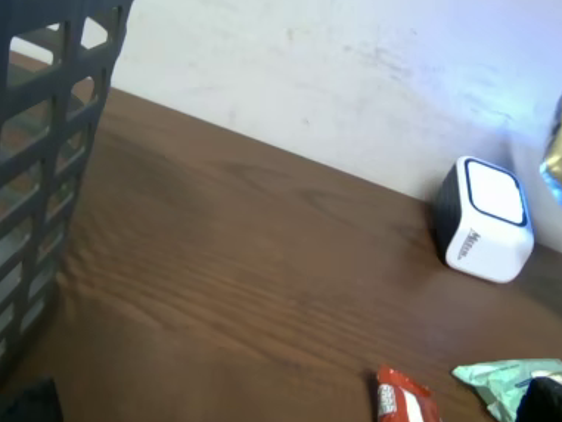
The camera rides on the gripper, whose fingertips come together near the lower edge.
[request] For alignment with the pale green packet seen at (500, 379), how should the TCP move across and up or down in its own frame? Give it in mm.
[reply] 161 mm right, 184 mm down
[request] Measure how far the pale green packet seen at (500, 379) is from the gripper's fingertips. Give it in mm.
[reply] 319 mm
